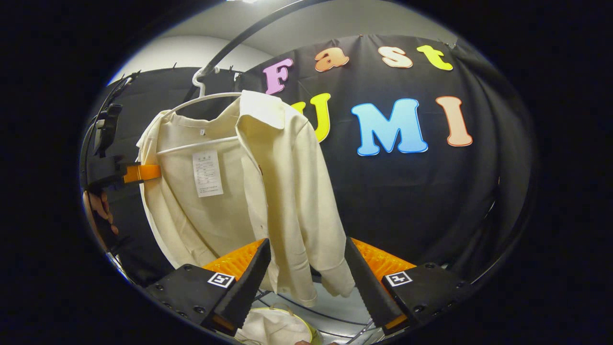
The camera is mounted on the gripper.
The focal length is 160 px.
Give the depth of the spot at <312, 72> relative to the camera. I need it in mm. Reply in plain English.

Seen from the camera, the spot at <312, 72> lies at a depth of 745mm.

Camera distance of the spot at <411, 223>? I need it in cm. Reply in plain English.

The spot at <411, 223> appears at a camera distance of 63.5cm.

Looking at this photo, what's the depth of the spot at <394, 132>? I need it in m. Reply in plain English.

The spot at <394, 132> has a depth from the camera of 0.619m.

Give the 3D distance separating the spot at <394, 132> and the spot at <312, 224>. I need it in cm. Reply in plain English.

The distance of the spot at <394, 132> from the spot at <312, 224> is about 63.7cm.

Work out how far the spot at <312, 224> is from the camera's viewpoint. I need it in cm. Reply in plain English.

In this image, the depth of the spot at <312, 224> is roughly 25.2cm.

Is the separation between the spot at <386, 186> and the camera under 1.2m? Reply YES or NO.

YES.

